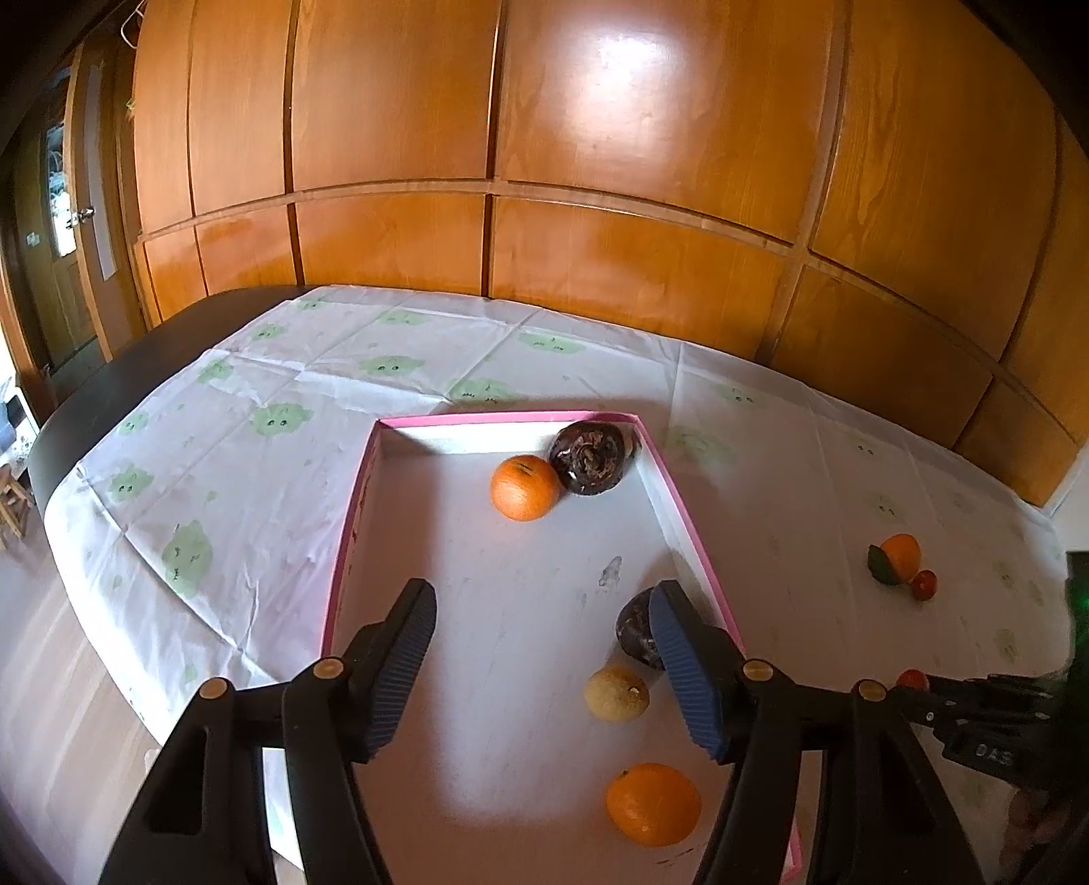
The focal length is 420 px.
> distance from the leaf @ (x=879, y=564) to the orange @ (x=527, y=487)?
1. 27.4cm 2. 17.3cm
1
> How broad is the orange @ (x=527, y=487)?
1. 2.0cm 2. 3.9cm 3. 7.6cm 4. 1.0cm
2
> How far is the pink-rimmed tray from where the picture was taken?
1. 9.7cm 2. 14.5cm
2
